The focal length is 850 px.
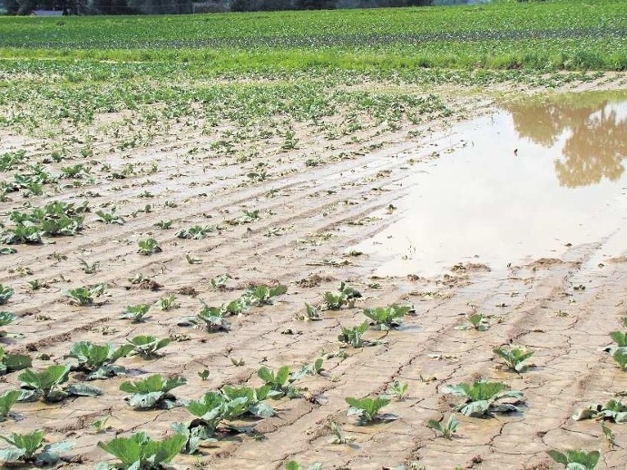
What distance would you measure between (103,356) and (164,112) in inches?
548

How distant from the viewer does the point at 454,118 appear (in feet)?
58.7

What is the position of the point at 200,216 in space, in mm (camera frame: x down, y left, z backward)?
(-222, 1344, -10150)

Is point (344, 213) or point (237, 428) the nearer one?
point (237, 428)

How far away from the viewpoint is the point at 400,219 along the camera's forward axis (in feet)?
33.1

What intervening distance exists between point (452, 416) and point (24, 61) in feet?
117

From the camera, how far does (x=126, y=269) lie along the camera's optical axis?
809 cm

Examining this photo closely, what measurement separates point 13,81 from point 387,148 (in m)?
17.9

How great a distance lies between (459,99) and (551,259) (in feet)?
44.1

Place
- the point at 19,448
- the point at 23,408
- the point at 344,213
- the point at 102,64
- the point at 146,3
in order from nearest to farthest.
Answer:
1. the point at 19,448
2. the point at 23,408
3. the point at 344,213
4. the point at 102,64
5. the point at 146,3

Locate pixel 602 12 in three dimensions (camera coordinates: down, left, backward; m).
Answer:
(-11.88, -15.39, -45.18)

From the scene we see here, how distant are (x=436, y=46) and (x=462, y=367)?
30.0 metres

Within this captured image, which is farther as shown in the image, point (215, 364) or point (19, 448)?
point (215, 364)

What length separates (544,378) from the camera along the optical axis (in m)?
5.37

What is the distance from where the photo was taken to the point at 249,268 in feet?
26.8

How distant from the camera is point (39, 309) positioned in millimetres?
6945

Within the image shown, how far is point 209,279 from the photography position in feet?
25.7

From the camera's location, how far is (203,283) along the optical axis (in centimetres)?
770

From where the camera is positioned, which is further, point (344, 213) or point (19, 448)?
point (344, 213)

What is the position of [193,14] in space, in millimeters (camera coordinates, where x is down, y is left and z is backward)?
(-18132, 9829, -69757)

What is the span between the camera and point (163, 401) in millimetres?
5116

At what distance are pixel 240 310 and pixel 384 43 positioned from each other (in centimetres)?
3246

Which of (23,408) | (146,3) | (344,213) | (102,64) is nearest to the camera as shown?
(23,408)
